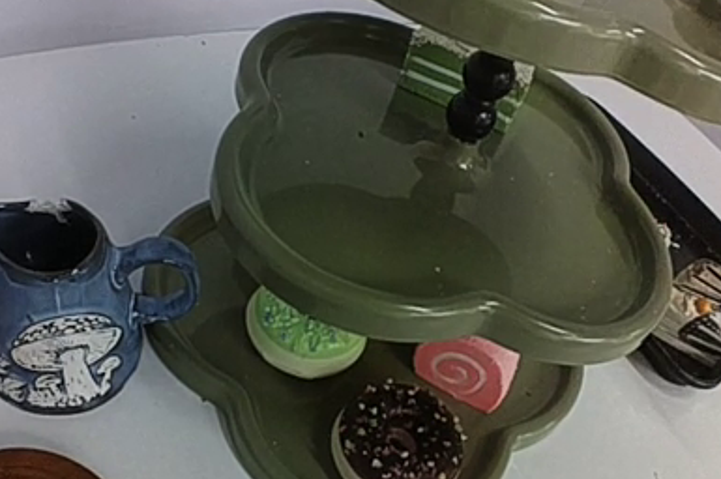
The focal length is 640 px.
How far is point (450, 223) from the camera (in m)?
0.272
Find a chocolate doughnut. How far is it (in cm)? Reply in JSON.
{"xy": [396, 438], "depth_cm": 30.4}
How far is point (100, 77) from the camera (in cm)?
50.1
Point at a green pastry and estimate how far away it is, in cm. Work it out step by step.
Pixel: (300, 345)
Opposite edges: (246, 315), (346, 366)
Size in the image = sqrt((346 - 246)**2 + (366 - 315)**2) = 112 px
Actual size ~ 6.2 cm
Depth = focal length * actual size / size in the image = 640 * 6.2 / 112 = 35.4 cm
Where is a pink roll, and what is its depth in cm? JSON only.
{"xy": [474, 369], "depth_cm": 35.0}
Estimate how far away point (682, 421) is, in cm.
40.6
